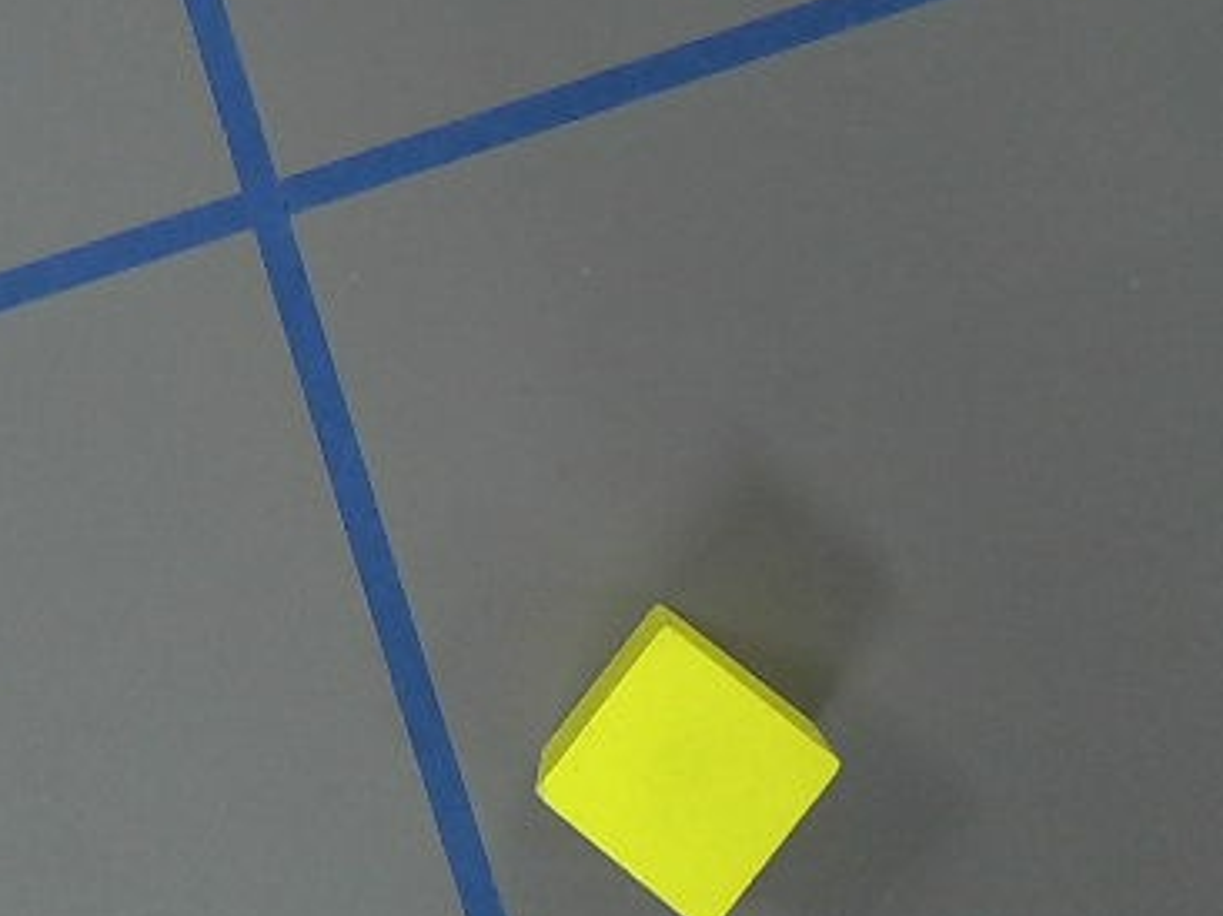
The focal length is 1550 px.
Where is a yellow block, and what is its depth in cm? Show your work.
Location: (680, 767)
Edges: (612, 857), (754, 680)
Apparent size = √((754 - 612)² + (857 - 680)²) = 227 px
Physical size ≈ 5.2 cm
Depth = focal length × physical size / apparent size = 1550 × 5.2 / 227 = 35.5 cm
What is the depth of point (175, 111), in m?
0.415
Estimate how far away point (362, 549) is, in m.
0.409
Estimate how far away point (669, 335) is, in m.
0.404
